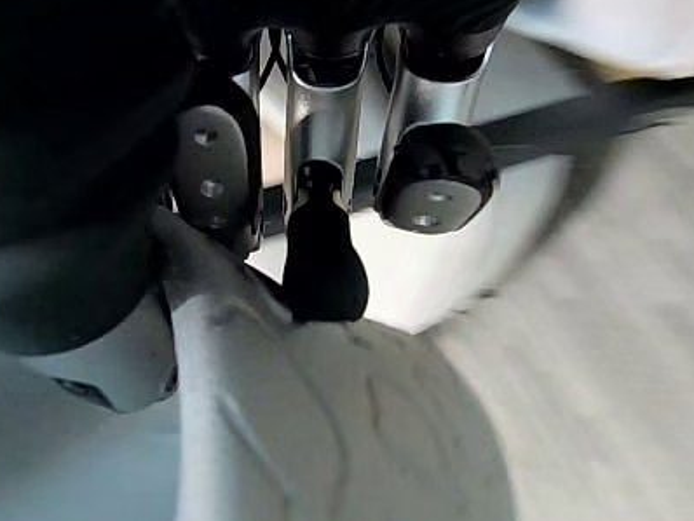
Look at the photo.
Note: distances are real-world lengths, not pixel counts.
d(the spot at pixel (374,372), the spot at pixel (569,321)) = 1.09m.
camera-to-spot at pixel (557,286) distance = 1.10m.
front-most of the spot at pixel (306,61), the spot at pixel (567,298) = The spot at pixel (306,61).
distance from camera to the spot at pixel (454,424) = 0.11m.
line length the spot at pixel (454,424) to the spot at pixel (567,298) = 1.05m.
